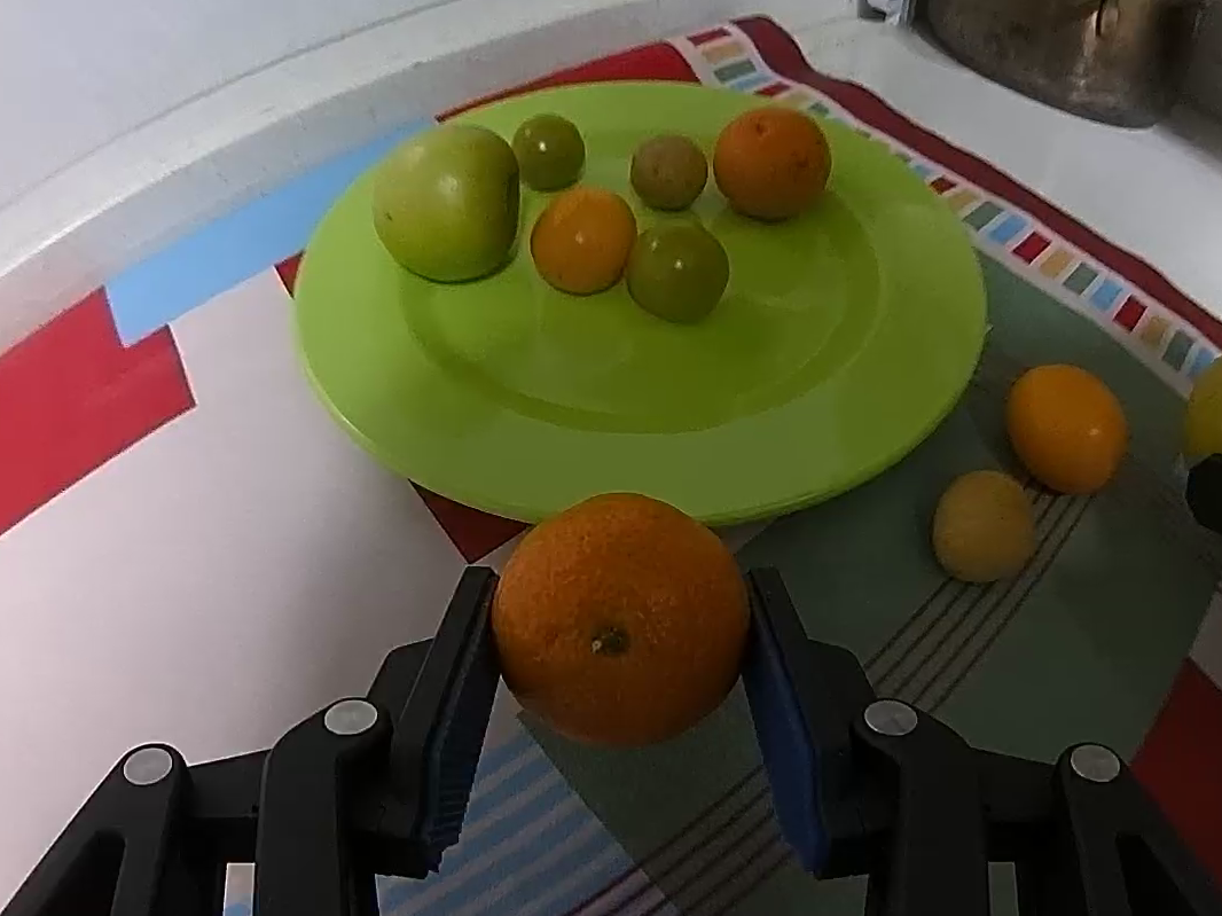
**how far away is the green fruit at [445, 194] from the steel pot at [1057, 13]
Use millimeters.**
Best guess: 356 millimeters.

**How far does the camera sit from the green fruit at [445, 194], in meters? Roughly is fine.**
Depth: 0.20 meters.

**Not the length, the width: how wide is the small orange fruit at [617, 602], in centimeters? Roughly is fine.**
Somewhere near 4 centimeters.

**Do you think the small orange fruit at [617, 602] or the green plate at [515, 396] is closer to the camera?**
That would be the small orange fruit.

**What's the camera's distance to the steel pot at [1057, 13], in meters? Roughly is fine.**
0.30 meters.

